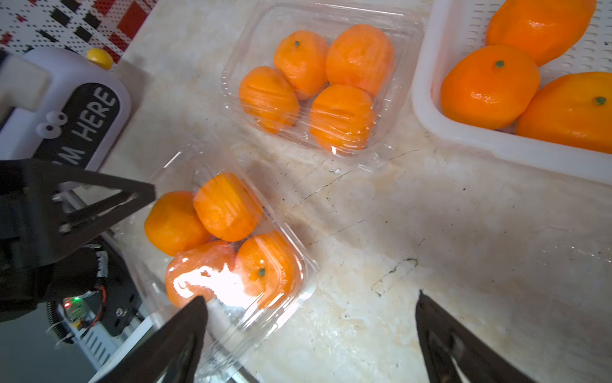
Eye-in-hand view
If the gripper stays where it is, which is farther from its fingertips, the container at pixel (x=279, y=18) or the orange at pixel (x=489, y=88)? -> the container
Horizontally in the image, is the white basket at pixel (x=472, y=15) on the left or the right of the container at pixel (x=279, y=18)? -> right
To reach the orange at pixel (x=489, y=88), which vertical direction in the picture must the white basket at pixel (x=472, y=15) travel? -> down
